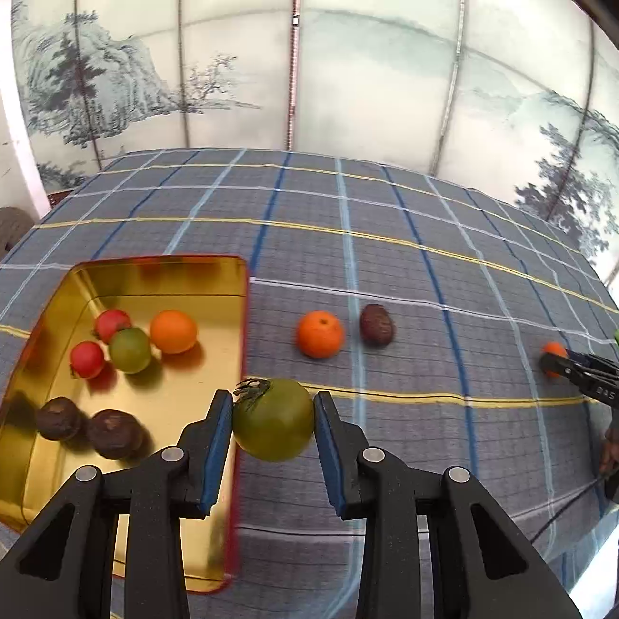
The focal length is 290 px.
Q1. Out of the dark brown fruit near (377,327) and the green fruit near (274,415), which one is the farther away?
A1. The dark brown fruit.

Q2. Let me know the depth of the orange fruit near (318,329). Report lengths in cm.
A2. 21.8 cm.

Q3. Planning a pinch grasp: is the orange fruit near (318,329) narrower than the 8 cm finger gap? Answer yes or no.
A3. Yes.

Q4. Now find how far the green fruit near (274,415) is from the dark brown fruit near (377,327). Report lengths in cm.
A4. 15.0 cm.

